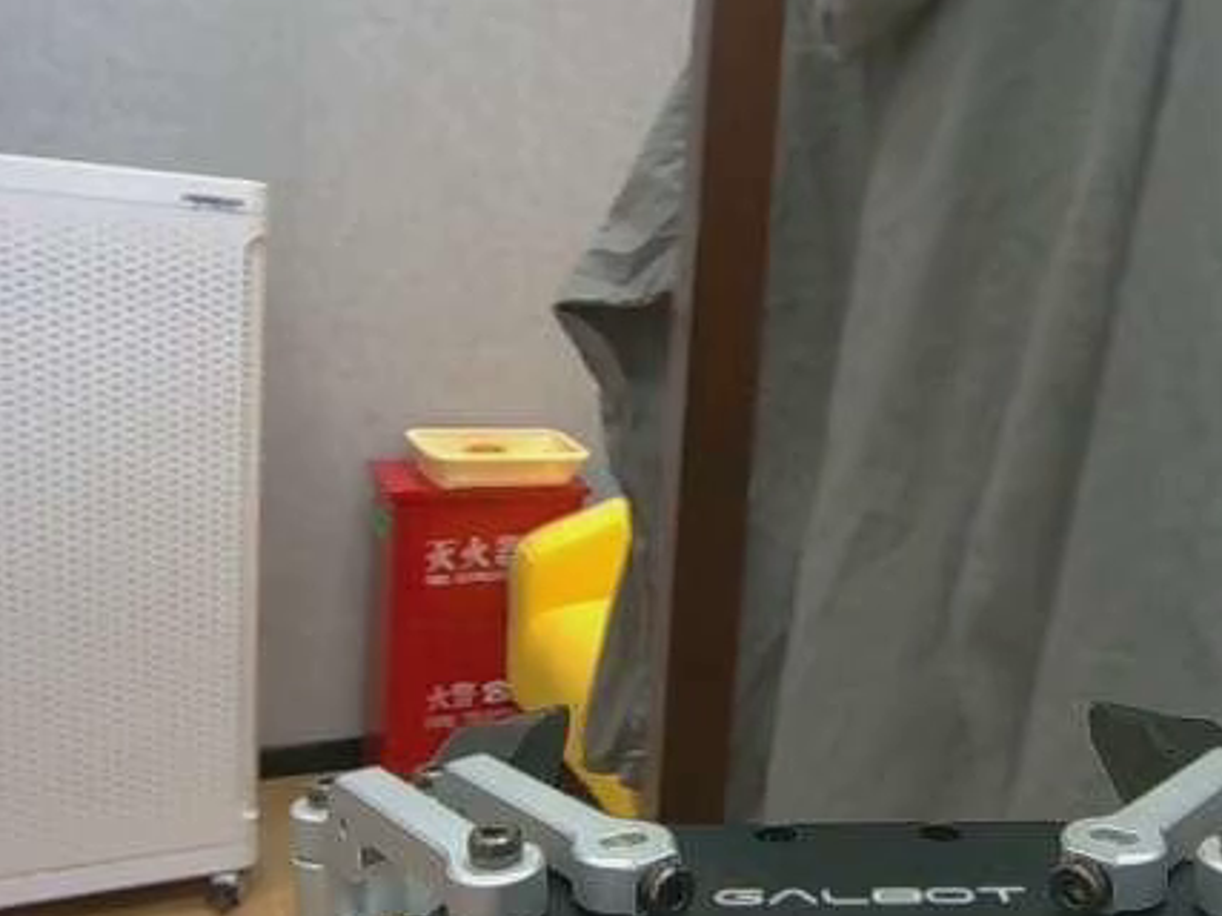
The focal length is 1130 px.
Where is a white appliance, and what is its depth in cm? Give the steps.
Pixel: (55, 310)
Edge pixels: (60, 164), (60, 894)
Span in the image = 894 - 164 = 730 px
Physical span ~ 94.1 cm
Distance = focal length * physical span / span in the image = 1130 * 94.1 / 730 = 145.7 cm
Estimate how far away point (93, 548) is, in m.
1.42
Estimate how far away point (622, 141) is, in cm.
205.7
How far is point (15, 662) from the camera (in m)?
1.40
